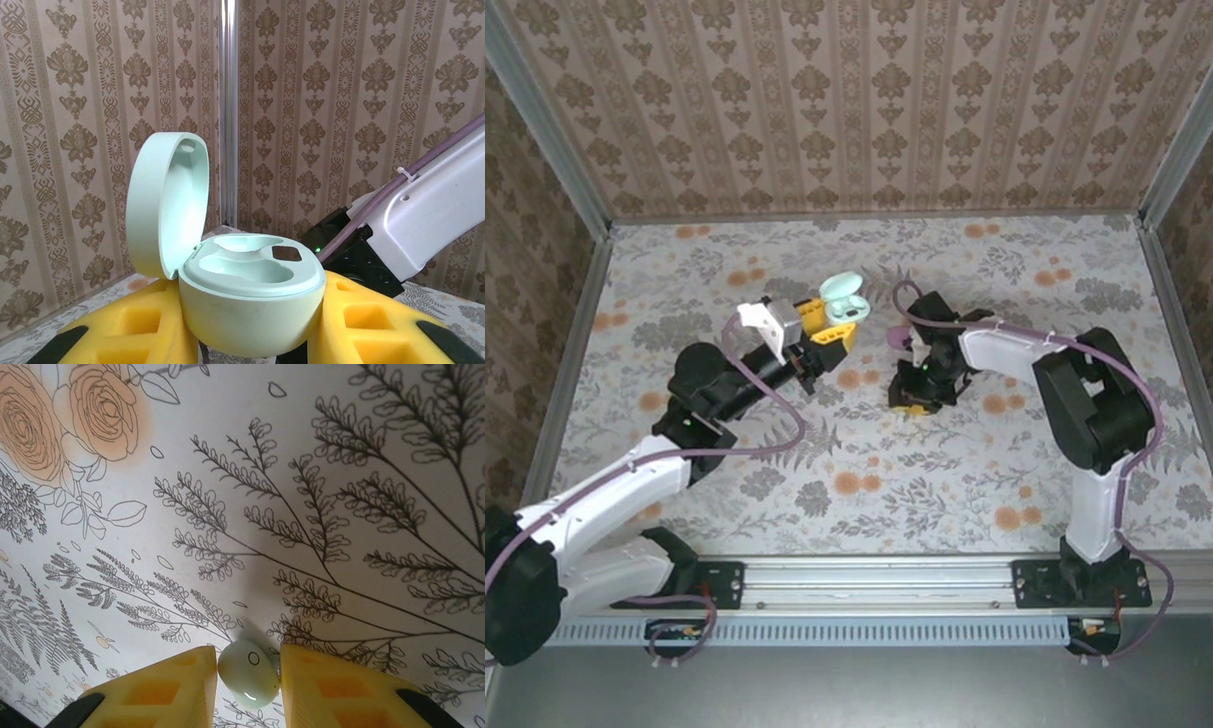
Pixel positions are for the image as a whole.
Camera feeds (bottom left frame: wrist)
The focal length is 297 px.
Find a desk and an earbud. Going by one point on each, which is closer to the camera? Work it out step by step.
Desk: at (303, 478), depth ≈ 6.6 cm
Earbud: at (248, 673), depth ≈ 8.8 cm
Depths: 6.6 < 8.8
Closer to the camera: desk
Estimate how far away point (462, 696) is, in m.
0.07
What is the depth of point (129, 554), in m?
0.11
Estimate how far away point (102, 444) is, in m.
0.09
